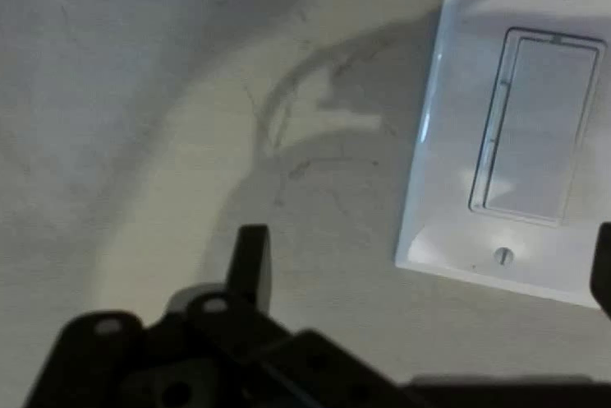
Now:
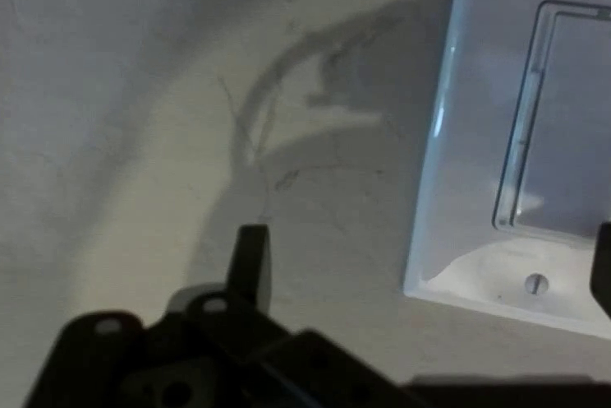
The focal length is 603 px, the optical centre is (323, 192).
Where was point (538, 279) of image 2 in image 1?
[505, 252]
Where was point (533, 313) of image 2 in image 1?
[502, 281]
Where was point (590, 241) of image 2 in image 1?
[547, 221]
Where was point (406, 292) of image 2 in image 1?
[398, 264]
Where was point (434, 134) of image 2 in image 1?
[423, 133]
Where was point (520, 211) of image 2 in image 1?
[490, 196]
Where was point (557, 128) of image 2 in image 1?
[520, 129]
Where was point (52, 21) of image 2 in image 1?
[101, 34]
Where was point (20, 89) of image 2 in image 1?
[71, 90]
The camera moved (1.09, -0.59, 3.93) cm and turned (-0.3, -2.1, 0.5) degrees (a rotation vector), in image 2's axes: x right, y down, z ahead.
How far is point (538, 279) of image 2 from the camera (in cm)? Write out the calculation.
Match in image 1: (505, 252)
Lens distortion: small
With the camera's turn undone = (505, 252) rotated by (0.3, 2.1, -0.5) degrees = (530, 248)
Shift in y = 248 − 279 = -31 px
Pixels from centre = 248 − 192 = 56 px
Depth = (focal length × move down − pixels from centre × move ahead) ÷ shift = (603 × (-0.59) − 56 × 3.93) ÷ (-31) = (-355.77 − 220.08) ÷ (-31) = -575.85 ÷ (-31) = 18.6 cm
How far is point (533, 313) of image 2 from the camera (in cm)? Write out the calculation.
Match in image 1: (502, 281)
Lens distortion: small
With the camera's turn undone = (502, 281) rotated by (0.3, 2.1, -0.5) degrees = (527, 277)
Shift in y = 277 − 313 = -36 px
Pixels from centre = 277 − 192 = 85 px
Depth = (focal length × move down − pixels from centre × move ahead) ÷ shift = (603 × (-0.59) − 85 × 3.93) ÷ (-36) = (-355.77 − 334.05) ÷ (-36) = -689.82 ÷ (-36) = 19.2 cm
